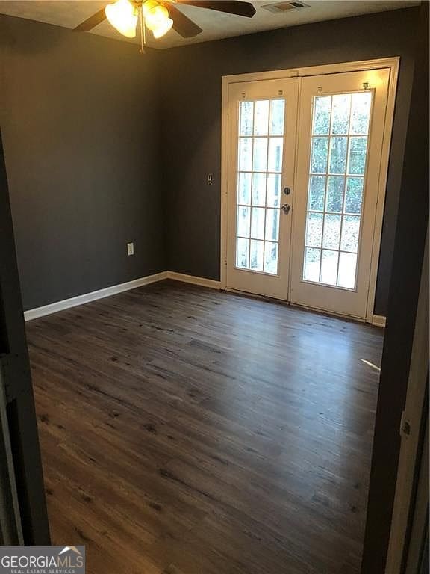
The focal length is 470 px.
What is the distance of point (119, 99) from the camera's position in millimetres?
4578

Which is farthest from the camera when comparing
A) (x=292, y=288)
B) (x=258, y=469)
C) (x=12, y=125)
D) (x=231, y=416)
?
(x=292, y=288)

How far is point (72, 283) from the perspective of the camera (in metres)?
4.53

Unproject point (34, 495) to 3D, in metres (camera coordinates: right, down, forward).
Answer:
(-0.49, 0.57, 1.27)

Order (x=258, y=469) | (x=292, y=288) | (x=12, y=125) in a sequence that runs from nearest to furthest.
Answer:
(x=258, y=469) < (x=12, y=125) < (x=292, y=288)

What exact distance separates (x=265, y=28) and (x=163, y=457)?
11.8ft

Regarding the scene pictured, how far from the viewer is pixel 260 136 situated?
14.4ft

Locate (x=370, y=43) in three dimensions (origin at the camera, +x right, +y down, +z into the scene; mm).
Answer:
(1217, -1900, 3646)

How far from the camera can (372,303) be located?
4098mm

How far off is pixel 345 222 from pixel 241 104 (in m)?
1.52

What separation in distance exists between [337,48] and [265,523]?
3.56m

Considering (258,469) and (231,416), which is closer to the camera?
(258,469)

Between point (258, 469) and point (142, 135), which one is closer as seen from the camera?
point (258, 469)

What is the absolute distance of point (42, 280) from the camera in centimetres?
426

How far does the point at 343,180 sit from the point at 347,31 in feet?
3.80

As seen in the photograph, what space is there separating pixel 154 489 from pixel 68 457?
20.1 inches

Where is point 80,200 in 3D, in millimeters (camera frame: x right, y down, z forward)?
(-1276, -821, 4441)

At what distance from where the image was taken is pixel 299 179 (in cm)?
424

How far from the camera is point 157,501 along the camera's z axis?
6.81 feet

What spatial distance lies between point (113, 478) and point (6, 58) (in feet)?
10.7

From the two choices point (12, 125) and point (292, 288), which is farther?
point (292, 288)

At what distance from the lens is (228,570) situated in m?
1.75

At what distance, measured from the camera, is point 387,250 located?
3.93 metres
